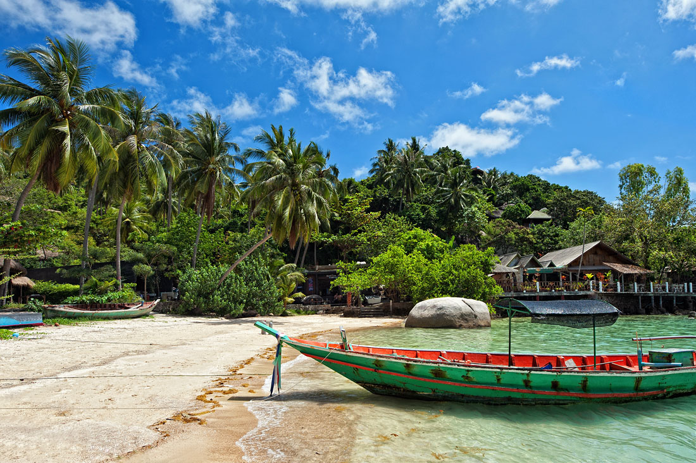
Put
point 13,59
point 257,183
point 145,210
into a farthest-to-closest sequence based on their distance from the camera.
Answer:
1. point 145,210
2. point 257,183
3. point 13,59

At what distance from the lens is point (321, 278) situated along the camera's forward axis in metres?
39.8

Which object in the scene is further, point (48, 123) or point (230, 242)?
point (230, 242)

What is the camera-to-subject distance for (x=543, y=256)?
41.9 metres

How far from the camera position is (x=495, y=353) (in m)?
9.73

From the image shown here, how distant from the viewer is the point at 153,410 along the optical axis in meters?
7.22

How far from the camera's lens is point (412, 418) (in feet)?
25.1

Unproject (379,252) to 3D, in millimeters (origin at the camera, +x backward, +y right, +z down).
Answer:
(-35406, 2730, 1793)

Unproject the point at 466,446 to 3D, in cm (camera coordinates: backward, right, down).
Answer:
(-646, 188, 343)

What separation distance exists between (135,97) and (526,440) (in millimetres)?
29204

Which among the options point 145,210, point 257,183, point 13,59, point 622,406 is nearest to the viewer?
point 622,406

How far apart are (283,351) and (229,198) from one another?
82.4ft

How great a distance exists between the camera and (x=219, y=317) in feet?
80.9

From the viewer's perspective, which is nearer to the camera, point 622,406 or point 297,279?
point 622,406

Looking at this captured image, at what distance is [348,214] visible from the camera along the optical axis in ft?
134

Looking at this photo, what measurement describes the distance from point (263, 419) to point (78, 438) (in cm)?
279

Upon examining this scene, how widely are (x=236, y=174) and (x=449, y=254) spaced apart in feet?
58.0

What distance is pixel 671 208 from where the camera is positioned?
1422 inches

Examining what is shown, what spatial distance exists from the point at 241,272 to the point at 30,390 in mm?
19429

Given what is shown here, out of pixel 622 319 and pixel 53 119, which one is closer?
pixel 53 119

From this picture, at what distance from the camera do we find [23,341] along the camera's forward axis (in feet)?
43.4

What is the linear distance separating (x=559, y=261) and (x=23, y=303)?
4219 centimetres

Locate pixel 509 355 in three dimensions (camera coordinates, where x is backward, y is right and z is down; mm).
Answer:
(-8711, 3467, 2667)
